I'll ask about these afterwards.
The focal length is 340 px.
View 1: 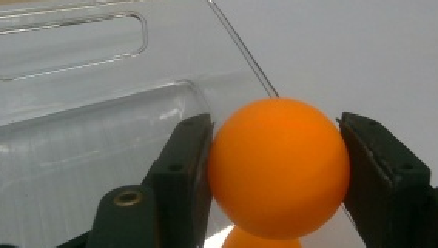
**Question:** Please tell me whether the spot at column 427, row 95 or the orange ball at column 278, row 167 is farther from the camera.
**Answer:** The spot at column 427, row 95.

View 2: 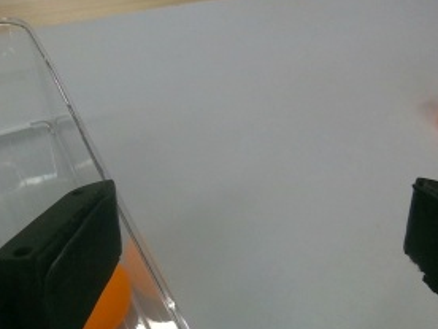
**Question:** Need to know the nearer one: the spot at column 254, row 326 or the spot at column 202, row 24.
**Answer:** The spot at column 254, row 326.

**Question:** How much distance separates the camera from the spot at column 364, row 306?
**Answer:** Around 19.9 centimetres.

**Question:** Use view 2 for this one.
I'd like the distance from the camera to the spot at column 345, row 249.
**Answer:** Around 22.1 centimetres.

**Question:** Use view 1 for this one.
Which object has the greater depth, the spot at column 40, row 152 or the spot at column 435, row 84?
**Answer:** The spot at column 435, row 84.

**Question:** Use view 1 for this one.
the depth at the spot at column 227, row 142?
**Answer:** Around 7.8 centimetres.

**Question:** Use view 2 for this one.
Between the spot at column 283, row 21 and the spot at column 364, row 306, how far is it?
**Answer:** Around 30.8 centimetres.

